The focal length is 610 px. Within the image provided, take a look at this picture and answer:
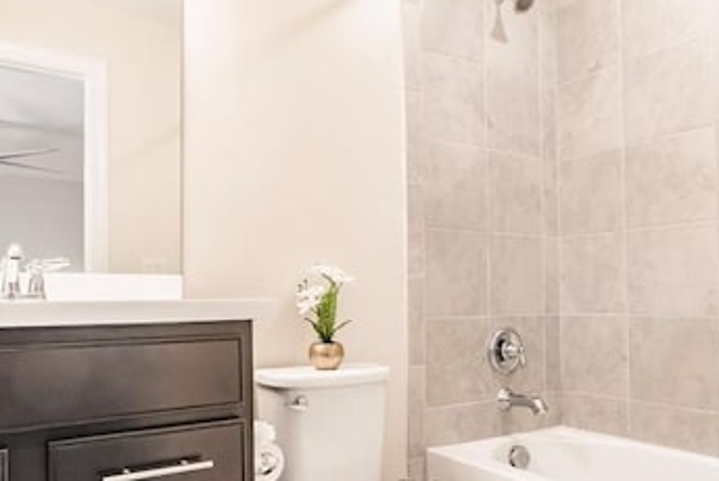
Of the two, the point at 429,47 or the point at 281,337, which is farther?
the point at 429,47

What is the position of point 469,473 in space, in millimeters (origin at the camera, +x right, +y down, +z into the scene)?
(345, 744, 1908)

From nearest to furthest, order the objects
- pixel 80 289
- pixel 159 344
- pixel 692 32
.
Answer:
pixel 159 344 → pixel 80 289 → pixel 692 32

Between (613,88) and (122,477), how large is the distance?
2106 millimetres

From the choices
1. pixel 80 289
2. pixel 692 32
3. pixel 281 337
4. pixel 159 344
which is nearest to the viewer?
pixel 159 344

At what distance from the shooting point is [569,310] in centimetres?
242

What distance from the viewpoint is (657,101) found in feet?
7.21

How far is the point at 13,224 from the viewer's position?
144 centimetres

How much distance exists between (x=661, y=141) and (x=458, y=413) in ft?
3.78

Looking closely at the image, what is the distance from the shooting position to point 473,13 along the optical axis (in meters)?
2.35

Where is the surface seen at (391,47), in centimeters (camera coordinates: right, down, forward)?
(10, -64, 214)

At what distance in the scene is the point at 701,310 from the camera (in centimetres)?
202

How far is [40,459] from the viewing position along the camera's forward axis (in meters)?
0.90

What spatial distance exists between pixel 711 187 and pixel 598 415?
2.90ft

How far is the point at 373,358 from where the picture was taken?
1957 millimetres

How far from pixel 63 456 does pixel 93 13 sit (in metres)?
1.18

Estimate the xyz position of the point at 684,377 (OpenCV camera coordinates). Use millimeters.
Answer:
(1066, 459, 2050)

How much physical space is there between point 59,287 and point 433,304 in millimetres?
1183

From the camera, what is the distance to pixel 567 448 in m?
2.20

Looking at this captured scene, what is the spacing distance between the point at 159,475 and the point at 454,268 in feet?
4.54

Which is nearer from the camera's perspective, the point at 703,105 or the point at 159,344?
the point at 159,344

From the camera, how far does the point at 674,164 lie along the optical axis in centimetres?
213

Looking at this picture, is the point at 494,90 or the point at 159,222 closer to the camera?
the point at 159,222
